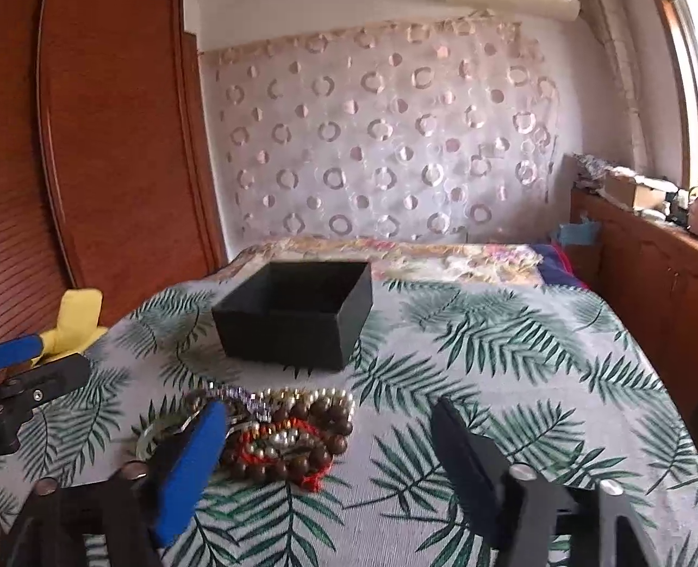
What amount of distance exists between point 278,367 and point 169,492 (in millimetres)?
242

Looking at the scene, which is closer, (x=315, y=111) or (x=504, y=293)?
(x=504, y=293)

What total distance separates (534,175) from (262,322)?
7.049ft

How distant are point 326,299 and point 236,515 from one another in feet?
0.872

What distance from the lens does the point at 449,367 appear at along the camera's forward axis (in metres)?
0.278

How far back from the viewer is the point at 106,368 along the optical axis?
316mm

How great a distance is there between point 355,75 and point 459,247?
1321mm

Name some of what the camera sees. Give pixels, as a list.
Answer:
- bead strands [297,441]

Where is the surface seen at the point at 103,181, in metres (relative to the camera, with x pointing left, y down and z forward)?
(0.780, -0.358, 0.834)

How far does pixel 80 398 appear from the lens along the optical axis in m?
0.262

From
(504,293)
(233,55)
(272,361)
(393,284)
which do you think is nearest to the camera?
(272,361)

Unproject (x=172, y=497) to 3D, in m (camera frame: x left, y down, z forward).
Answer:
(0.043, 0.051, 0.061)

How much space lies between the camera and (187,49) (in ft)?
3.667

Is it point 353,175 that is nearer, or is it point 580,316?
point 580,316

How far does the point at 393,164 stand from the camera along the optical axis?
80.90 inches

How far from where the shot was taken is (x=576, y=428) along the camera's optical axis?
190mm

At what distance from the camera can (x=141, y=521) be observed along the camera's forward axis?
0.047 m

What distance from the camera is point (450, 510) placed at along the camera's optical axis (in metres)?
0.155
